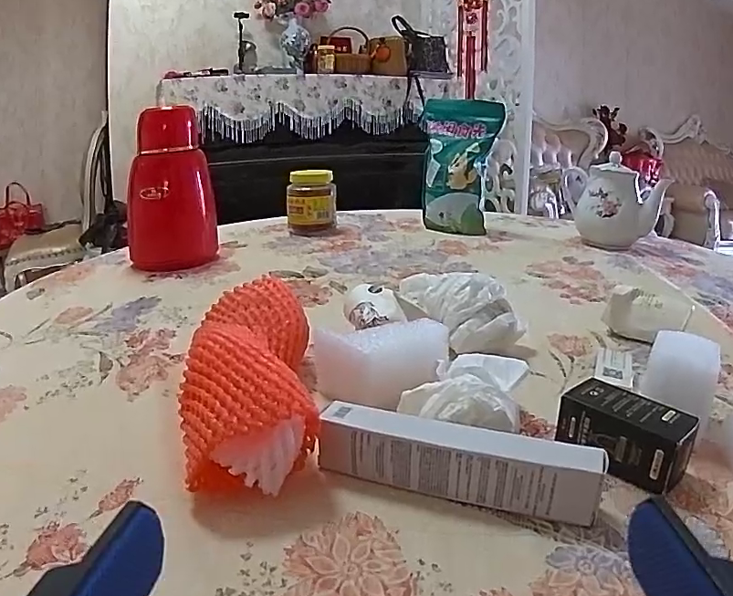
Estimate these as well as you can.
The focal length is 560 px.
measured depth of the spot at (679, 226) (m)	3.64
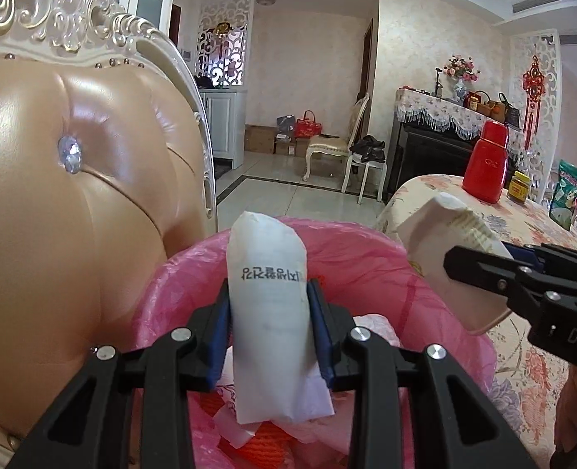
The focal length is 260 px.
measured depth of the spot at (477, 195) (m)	0.59
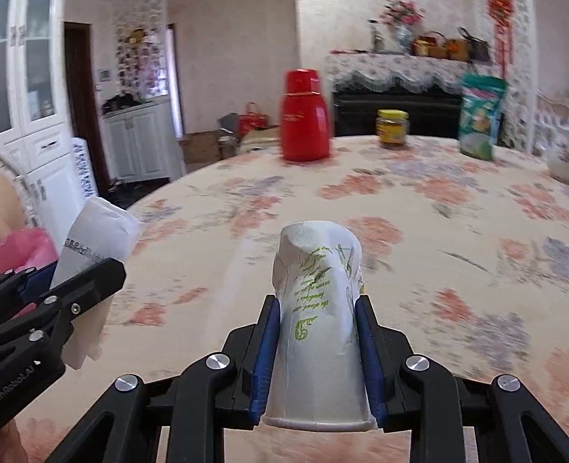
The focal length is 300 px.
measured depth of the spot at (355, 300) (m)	0.11
